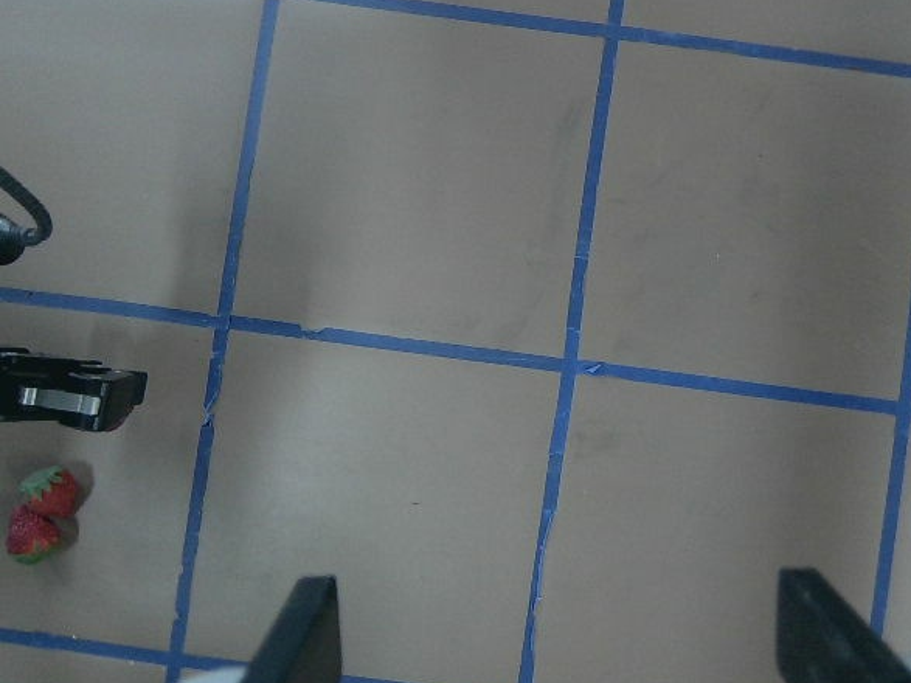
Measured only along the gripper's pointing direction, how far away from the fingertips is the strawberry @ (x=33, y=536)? Approx. 29.6cm
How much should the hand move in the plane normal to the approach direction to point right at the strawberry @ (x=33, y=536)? Left 32.0cm, down 10.9cm
